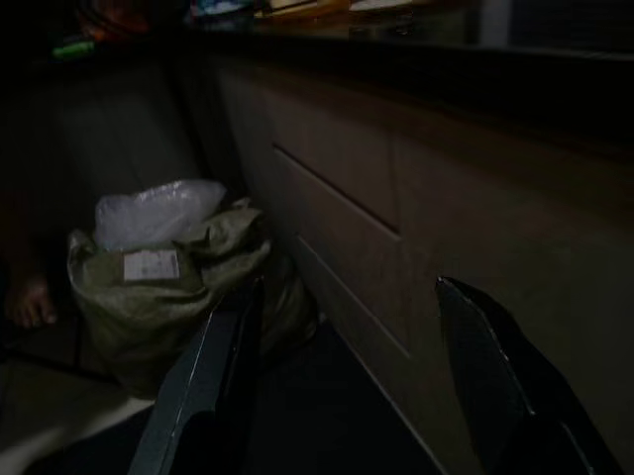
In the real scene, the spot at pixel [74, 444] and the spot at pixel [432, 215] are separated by 1.066 meters, point to point.
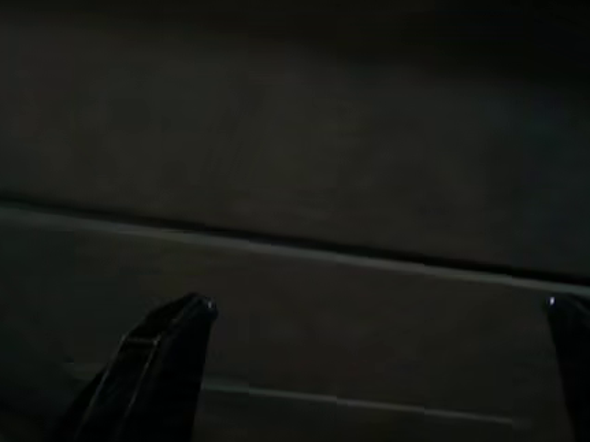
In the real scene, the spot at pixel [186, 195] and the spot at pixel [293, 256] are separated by 0.078 meters, point to point.
